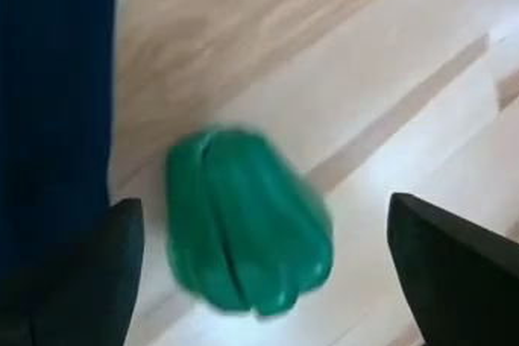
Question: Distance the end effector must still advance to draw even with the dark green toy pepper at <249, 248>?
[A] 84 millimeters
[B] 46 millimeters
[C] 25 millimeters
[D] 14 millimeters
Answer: D

